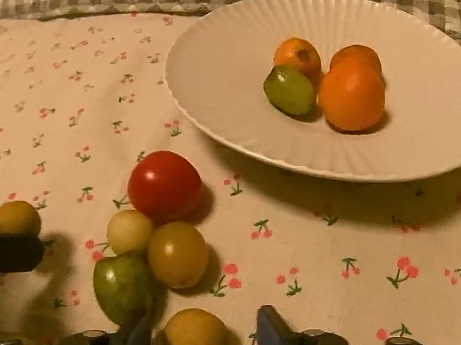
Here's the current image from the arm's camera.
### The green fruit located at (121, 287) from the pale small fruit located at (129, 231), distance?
3.1 cm

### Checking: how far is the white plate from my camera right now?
22.0 cm

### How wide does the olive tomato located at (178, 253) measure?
2.8 cm

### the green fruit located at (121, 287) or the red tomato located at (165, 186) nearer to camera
The green fruit

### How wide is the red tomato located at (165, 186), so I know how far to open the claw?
3.7 cm

